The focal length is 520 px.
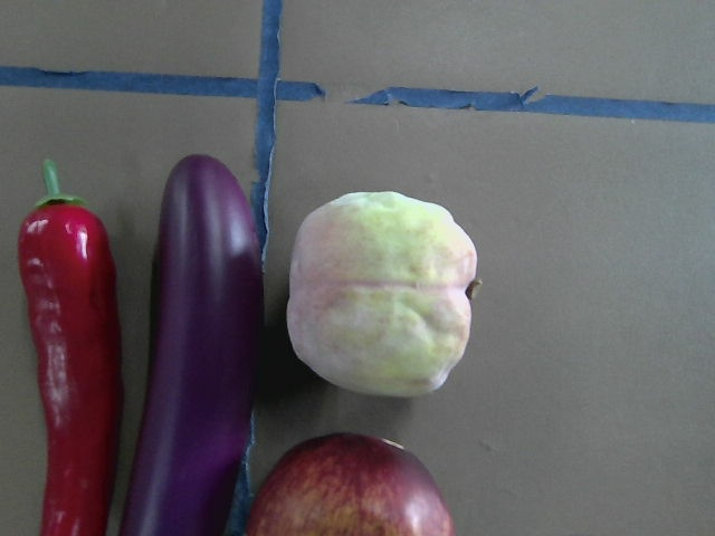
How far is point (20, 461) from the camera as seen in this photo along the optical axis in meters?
0.221

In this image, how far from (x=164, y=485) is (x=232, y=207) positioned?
109 millimetres

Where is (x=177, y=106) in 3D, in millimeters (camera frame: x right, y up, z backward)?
(-88, 77, -250)

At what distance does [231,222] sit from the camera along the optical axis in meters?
0.211

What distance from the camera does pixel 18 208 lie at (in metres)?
0.238

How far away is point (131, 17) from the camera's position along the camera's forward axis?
0.256 m

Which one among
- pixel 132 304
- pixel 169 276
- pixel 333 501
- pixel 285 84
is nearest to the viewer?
pixel 333 501

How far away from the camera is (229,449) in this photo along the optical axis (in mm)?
199

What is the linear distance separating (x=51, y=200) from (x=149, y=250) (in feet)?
0.145

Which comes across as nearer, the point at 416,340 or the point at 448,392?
the point at 416,340

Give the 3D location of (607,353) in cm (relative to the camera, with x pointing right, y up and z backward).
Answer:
(11.7, -4.1, -24.4)

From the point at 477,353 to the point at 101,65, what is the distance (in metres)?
0.228

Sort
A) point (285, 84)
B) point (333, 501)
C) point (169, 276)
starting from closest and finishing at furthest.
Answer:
point (333, 501) → point (169, 276) → point (285, 84)

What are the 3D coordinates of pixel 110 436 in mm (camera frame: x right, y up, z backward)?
(-101, -69, -209)

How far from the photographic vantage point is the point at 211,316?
0.656 ft

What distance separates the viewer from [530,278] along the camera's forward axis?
248 millimetres

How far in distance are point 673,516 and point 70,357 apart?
271 mm

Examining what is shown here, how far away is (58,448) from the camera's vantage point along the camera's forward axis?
0.200m

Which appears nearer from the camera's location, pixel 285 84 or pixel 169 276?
pixel 169 276

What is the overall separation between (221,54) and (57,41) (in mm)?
80

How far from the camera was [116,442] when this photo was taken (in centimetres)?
21.4

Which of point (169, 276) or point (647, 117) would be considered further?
point (647, 117)
